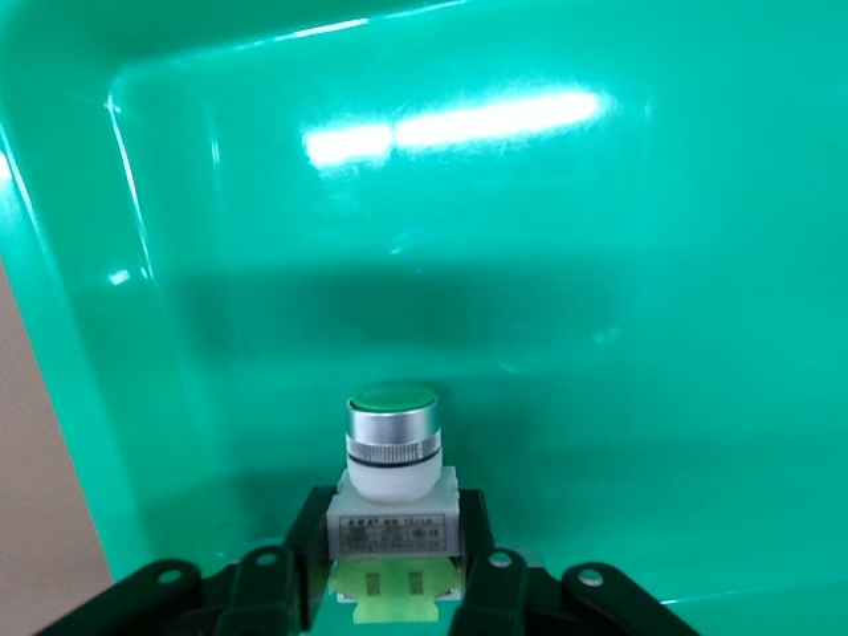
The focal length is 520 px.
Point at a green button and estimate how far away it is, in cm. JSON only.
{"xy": [395, 398], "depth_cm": 15.2}
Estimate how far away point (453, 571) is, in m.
0.142
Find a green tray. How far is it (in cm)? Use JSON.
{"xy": [563, 215], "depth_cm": 16.1}
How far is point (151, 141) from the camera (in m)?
0.156
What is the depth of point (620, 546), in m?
0.186
